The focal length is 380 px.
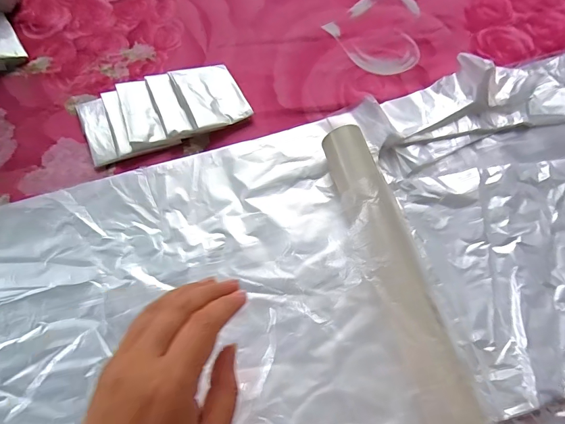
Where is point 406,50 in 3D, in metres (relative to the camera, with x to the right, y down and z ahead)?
(0.142, -0.183, 0.443)

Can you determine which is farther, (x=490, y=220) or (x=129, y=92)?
(x=129, y=92)

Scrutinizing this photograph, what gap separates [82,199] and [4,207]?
0.074 m

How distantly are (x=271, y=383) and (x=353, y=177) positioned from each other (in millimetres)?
189

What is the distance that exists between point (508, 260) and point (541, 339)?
68 mm

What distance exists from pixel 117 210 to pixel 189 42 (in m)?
0.227

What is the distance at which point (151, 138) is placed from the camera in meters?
0.393

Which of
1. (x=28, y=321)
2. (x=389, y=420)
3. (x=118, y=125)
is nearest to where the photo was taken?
(x=389, y=420)

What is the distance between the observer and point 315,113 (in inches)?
16.24

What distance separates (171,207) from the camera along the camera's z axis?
364 millimetres

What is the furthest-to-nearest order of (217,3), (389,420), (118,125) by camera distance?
(217,3) → (118,125) → (389,420)

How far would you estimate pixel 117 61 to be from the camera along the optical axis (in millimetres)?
453

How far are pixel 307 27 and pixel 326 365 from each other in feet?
1.250

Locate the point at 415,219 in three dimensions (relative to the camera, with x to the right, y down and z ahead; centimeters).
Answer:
(12.4, 0.8, 34.8)

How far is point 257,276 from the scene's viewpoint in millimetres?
328

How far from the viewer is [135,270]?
33.8 cm

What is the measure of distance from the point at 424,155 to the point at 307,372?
237mm

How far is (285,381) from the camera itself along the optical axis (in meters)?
0.293

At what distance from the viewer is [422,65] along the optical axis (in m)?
0.431

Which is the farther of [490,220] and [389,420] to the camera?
[490,220]

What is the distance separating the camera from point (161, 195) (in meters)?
0.368

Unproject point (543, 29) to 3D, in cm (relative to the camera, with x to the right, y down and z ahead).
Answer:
(29.7, -20.6, 44.1)

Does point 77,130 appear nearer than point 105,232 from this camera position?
No
